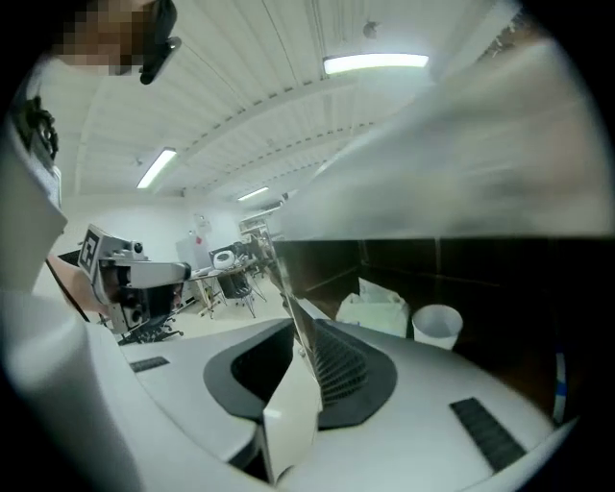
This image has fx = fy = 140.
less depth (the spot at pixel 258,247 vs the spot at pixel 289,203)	spot at pixel 289,203
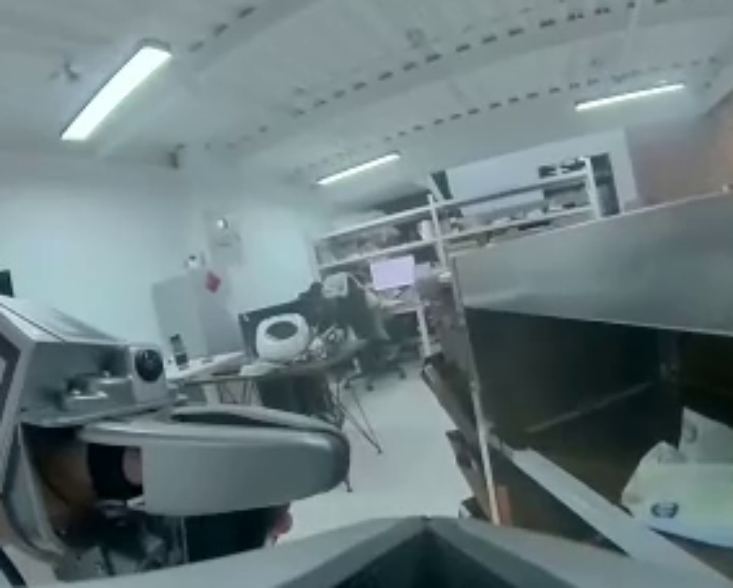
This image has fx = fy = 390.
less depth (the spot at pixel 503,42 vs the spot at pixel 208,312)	spot at pixel 503,42
